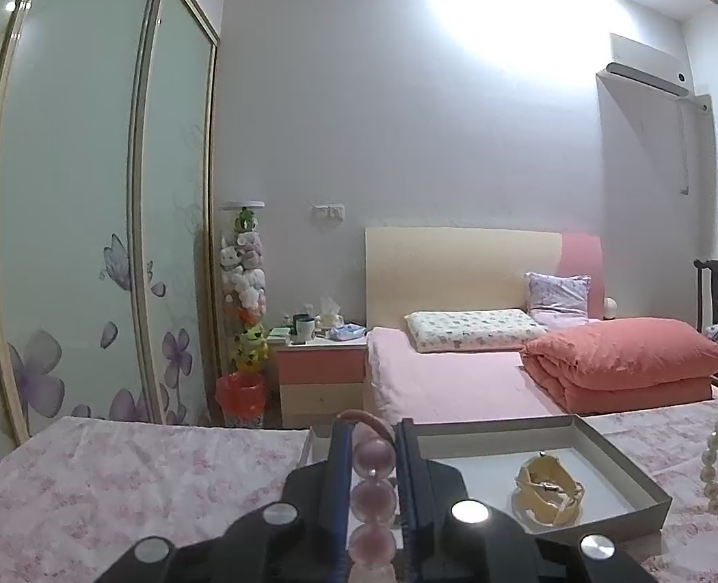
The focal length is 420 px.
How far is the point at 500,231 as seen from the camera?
2321mm

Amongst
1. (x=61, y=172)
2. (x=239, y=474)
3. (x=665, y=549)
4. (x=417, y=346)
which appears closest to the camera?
(x=665, y=549)

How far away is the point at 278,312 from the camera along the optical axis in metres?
2.387

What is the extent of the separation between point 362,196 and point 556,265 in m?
1.212

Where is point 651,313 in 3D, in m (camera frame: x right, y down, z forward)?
(2.065, 0.108, 2.458)

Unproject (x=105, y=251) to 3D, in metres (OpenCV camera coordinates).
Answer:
(-0.874, -0.157, 1.261)

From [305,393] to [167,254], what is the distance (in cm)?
96.5

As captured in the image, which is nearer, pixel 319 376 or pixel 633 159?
pixel 319 376

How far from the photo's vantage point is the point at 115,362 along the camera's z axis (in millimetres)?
1296

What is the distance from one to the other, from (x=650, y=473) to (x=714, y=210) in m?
3.190

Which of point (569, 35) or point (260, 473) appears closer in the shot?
point (260, 473)

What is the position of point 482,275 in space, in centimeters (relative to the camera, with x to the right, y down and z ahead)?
(69.8, -10.0, 231.9)

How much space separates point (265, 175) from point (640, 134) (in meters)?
2.549

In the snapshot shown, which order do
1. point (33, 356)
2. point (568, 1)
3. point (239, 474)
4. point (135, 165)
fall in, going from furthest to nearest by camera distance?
1. point (568, 1)
2. point (135, 165)
3. point (33, 356)
4. point (239, 474)

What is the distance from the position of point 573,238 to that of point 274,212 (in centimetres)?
178.8

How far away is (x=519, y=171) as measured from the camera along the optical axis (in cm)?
235.6

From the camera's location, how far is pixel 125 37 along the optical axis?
120.0 centimetres

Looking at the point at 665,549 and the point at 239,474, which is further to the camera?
the point at 239,474

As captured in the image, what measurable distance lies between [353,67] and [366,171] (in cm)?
67.2

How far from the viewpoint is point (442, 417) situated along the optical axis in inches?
49.33

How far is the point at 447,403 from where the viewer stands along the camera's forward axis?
1355 mm

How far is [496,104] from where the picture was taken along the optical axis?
7.585ft

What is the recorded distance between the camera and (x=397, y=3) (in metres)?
2.224
